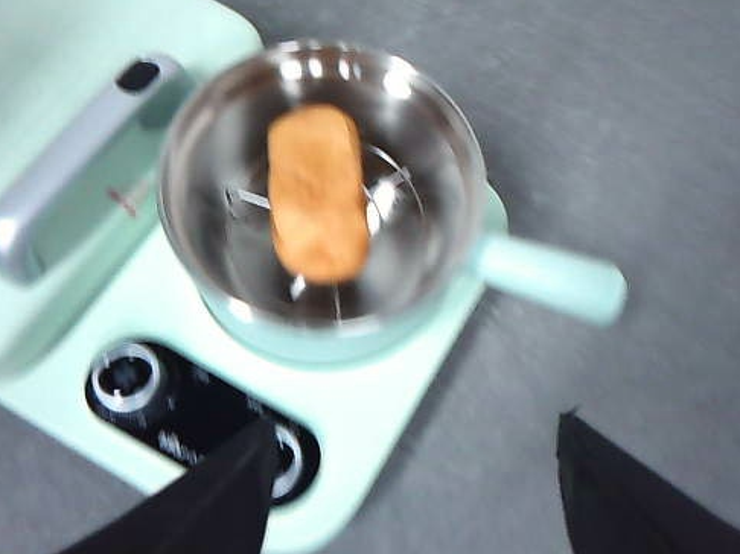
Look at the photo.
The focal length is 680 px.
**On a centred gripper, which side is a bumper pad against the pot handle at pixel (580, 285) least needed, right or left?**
left

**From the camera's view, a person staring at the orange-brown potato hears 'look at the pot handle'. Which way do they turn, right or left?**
right

